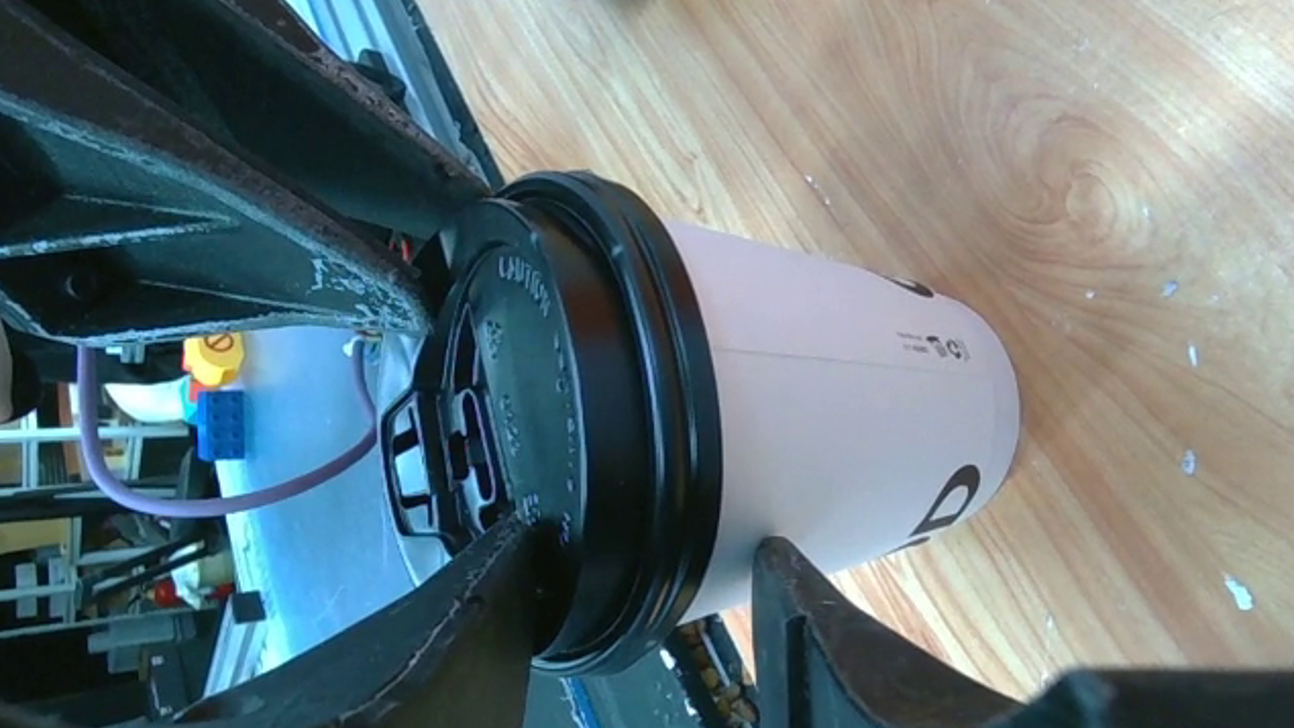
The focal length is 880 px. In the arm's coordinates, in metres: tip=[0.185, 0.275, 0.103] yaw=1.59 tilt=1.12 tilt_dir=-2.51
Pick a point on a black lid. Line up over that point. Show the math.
Black lid: at (561, 412)
Spot straight below the gripper: (970, 498)
Gap right in the picture ≈ 0.008 m, ignoring height (the point only appears left of the landing spot because of the viewpoint)
Gap up in the picture ≈ 0.024 m
Picture right, in the arm's axes = (cos(yaw), sin(yaw)) = (cos(1.59), sin(1.59)) = (-0.019, 1.000)
Picture up, in the arm's axes = (-sin(yaw), cos(yaw)) = (-1.000, -0.019)
Move = gap right · picture right + gap up · picture up = 0.008 · (-0.019, 1.000) + 0.024 · (-1.000, -0.019) = (-0.024, 0.008) m
Goal = tip + move = (0.185, 0.275) + (-0.024, 0.008) = (0.161, 0.283) m
Distance to move = √((-0.024)² + 0.008²) = 0.025 m
Already lined up (within 0.02 m)? 0.025 ≥ 0.02, so no
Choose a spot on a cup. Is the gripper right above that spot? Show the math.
Cup: at (699, 392)
Spot straight below the gripper: (970, 498)
Gap right in the picture ≈ 0.026 m, ignoring height (the point only appears left of the landing spot because of the viewpoint)
Gap up in the picture ≈ 0.027 m
Picture right, in the arm's axes = (cos(yaw), sin(yaw)) = (cos(1.59), sin(1.59)) = (-0.019, 1.000)
Picture up, in the arm's axes = (-sin(yaw), cos(yaw)) = (-1.000, -0.019)
Move = gap right · picture right + gap up · picture up = 0.026 · (-0.019, 1.000) + 0.027 · (-1.000, -0.019) = (-0.027, 0.025) m
Goal = tip + move = (0.185, 0.275) + (-0.027, 0.025) = (0.158, 0.300) m
Distance to move = √((-0.027)² + 0.025²) = 0.037 m
Lined up (within 0.02 m)? 0.037 ≥ 0.02, so no
